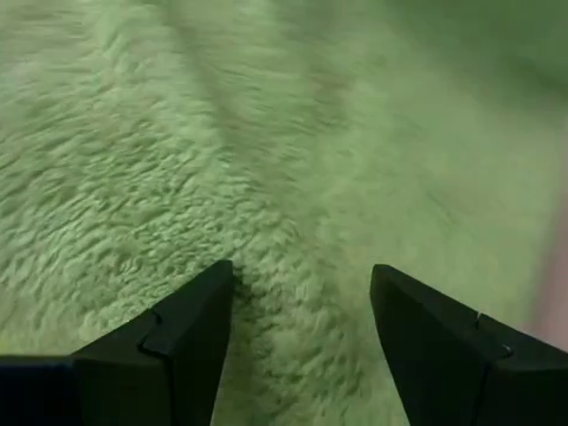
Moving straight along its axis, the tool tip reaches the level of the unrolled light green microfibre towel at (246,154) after 0.023 m.
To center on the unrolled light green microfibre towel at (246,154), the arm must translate left.
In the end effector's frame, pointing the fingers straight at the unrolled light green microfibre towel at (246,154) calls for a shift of 0.019 m left and 0.032 m up.
